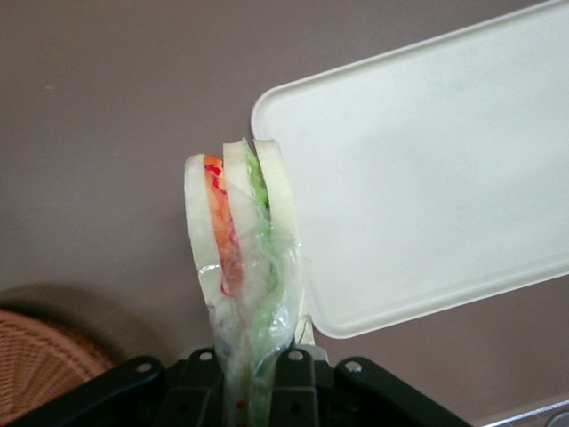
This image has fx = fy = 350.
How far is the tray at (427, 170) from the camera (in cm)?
36.2
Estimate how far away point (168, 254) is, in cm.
36.4
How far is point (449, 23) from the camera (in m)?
0.33
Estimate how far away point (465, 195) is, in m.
0.35
